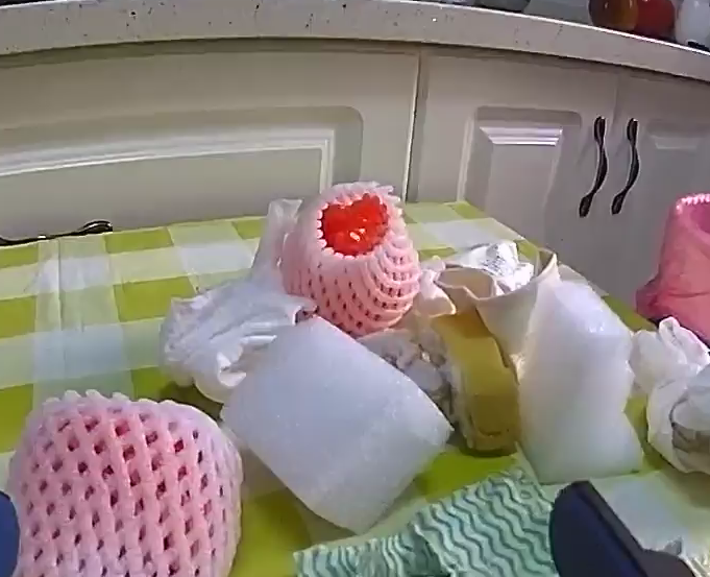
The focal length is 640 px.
(1) Could you work out the distance between the spot at (81, 283) and the spot at (498, 460)?
A. 31.6 centimetres B. 53.3 centimetres
Solution: A. 31.6 centimetres
(2) What's the range from the camera to the spot at (81, 283)?
A. 76.5 centimetres B. 44.2 centimetres C. 132.5 centimetres
Solution: B. 44.2 centimetres
(3) Compute the depth of the spot at (246, 306) in camera coordinates.
A. 65.2 centimetres B. 136.3 centimetres C. 31.1 centimetres
Solution: C. 31.1 centimetres
(4) Okay, the spot at (21, 220) versus the spot at (99, 560): which one's closer to the camera?
A. the spot at (99, 560) B. the spot at (21, 220)
Solution: A. the spot at (99, 560)
(5) Can you tell how far the spot at (238, 34) is from the camera?
A. 50.1 centimetres B. 103.9 centimetres
Solution: A. 50.1 centimetres
(6) Tell me the distance from the viewpoint to the spot at (705, 415).
A. 27.2 centimetres B. 14.6 centimetres
Solution: A. 27.2 centimetres
(7) What depth does the camera see the spot at (498, 460) at?
A. 45.7 centimetres B. 68.0 centimetres C. 20.6 centimetres D. 30.7 centimetres
Solution: D. 30.7 centimetres
